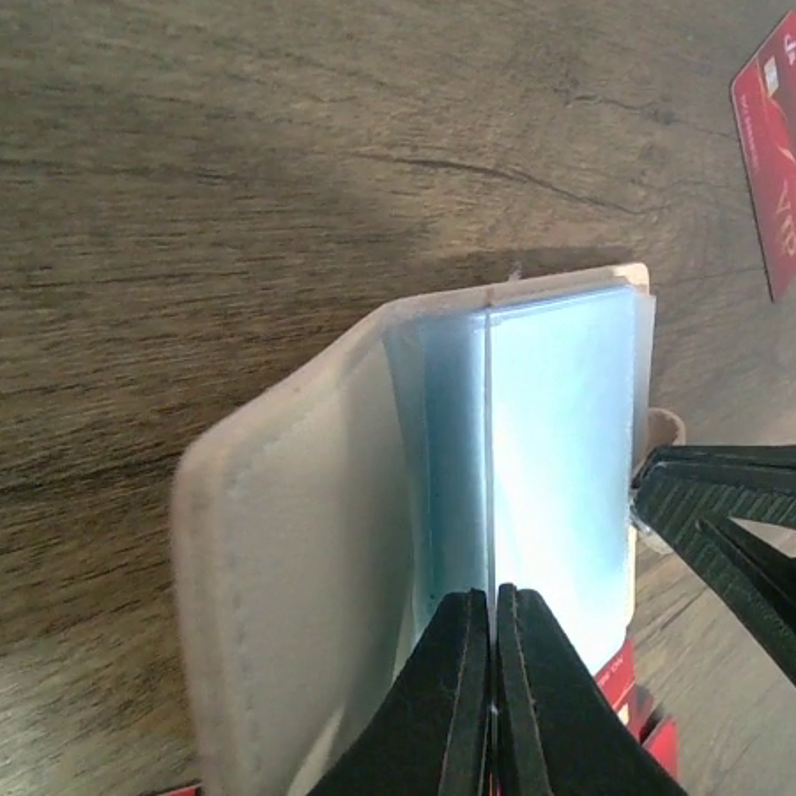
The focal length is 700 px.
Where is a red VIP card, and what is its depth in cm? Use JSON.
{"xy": [770, 89], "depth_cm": 22.6}
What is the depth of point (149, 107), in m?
0.09
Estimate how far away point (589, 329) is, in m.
0.14
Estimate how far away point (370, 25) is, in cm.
11.2
